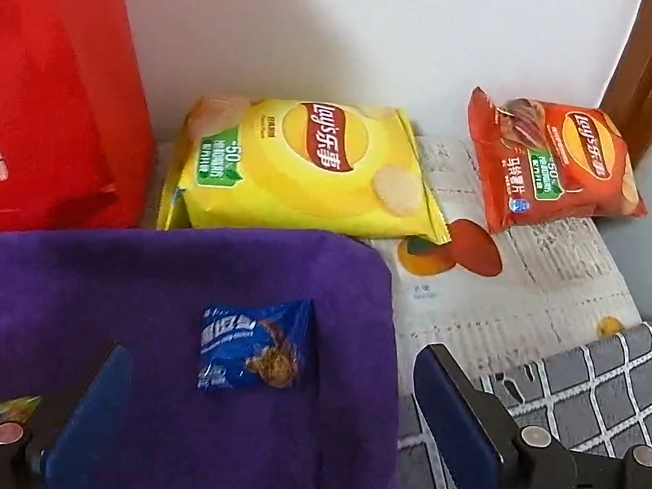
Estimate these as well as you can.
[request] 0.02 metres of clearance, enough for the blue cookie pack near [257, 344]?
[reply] No
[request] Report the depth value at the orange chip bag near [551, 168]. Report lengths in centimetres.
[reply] 28.6 centimetres
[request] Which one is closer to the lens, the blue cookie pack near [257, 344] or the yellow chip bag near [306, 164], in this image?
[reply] The blue cookie pack
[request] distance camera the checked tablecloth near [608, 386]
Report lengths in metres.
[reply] 0.207 metres
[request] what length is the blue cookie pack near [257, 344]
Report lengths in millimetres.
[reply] 60 millimetres
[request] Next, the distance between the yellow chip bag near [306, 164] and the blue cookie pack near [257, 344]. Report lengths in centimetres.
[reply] 11.7 centimetres
